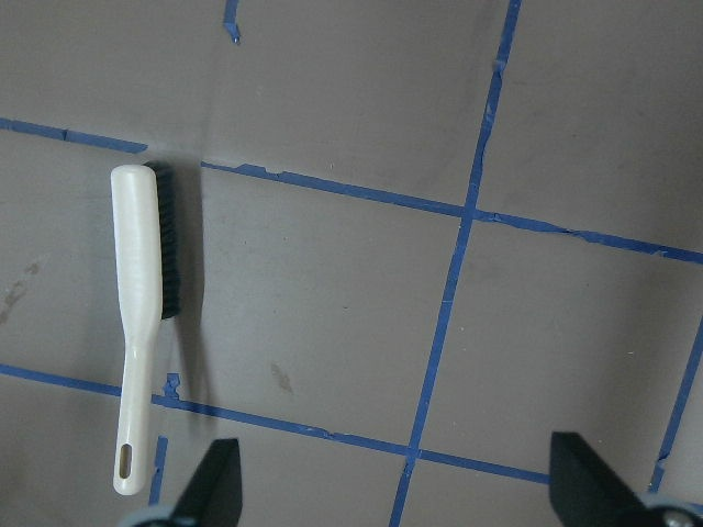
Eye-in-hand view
- Could you tell me how far apart pixel 506,291 and pixel 532,451 really are? In inches, please. Digits only.
= 6.4
- Please give distance of pixel 520,429 from pixel 32,506. In inches, please. Digits only.
= 20.0
- Depth reading at pixel 45,171? In inches, please. Digits only.
= 18.8
- How long would a straight line from pixel 523,279 to pixel 296,468 be? In inches, please. Digits only.
= 11.4
- Estimate the distance between the camera and pixel 532,451. In inches, please. Digits only.
= 19.6
- Is pixel 296,468 less than 40 in from the camera?
= yes
- What's the depth to pixel 523,279? In inches, please. Digits only.
= 18.7
